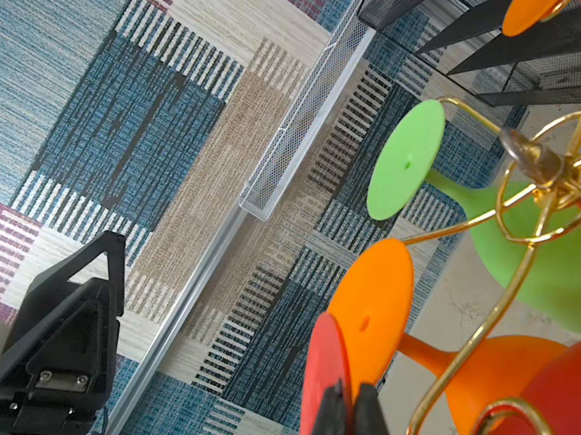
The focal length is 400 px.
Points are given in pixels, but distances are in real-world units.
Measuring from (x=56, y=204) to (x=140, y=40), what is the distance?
11.68 inches

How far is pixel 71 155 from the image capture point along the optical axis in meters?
0.73

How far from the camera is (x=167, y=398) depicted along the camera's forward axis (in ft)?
2.72

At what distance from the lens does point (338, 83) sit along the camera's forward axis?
0.70m

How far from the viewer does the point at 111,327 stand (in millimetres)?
310

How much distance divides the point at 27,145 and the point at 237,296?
1.392 feet

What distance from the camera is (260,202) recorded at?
731 millimetres

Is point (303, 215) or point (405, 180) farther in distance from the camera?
point (303, 215)

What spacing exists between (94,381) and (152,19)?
59.0 centimetres

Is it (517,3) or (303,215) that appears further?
(303,215)

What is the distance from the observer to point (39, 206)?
745 millimetres

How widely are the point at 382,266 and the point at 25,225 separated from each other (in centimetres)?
73.6

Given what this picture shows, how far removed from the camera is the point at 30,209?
29.30 inches

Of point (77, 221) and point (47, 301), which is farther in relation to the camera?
point (77, 221)

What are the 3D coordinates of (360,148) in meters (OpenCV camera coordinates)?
(0.143, -0.130, 0.778)

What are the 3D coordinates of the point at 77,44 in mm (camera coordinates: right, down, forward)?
(-346, -273, 703)

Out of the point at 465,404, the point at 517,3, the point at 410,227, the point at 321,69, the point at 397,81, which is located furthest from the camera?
the point at 410,227

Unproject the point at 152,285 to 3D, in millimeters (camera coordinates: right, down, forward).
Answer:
(-242, 112, 788)

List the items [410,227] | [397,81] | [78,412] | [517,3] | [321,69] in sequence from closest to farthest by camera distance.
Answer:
[517,3] < [78,412] < [321,69] < [397,81] < [410,227]

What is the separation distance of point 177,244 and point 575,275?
66.7 cm

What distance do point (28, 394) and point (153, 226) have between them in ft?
1.61

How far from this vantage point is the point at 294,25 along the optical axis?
727 millimetres

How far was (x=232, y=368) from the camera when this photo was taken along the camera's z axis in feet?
2.73
